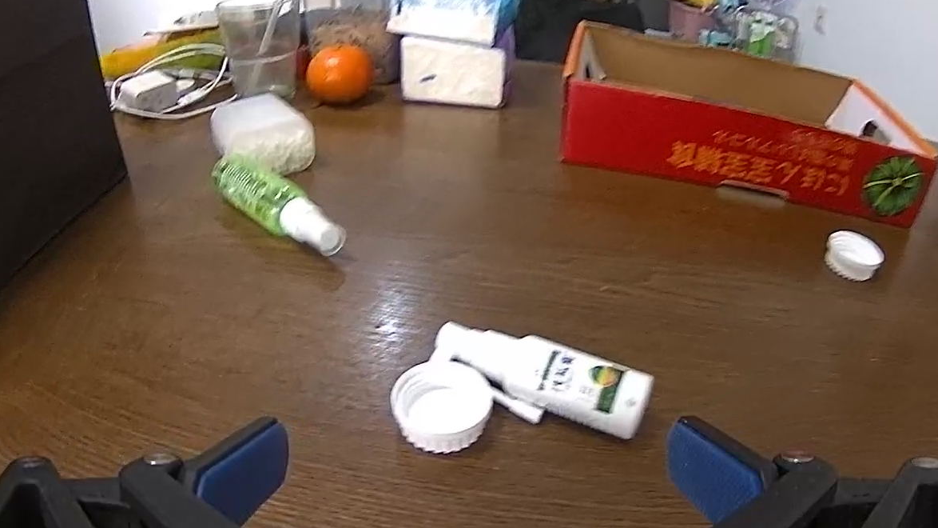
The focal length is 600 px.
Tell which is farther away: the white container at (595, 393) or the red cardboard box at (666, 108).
I think the red cardboard box.
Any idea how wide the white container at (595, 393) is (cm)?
My estimate is 2.7cm.
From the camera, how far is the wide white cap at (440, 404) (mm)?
It's 250mm away.
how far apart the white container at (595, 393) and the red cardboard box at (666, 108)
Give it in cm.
~26.6cm
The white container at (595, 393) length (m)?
0.097m, roughly.
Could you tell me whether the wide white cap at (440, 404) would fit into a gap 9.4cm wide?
yes
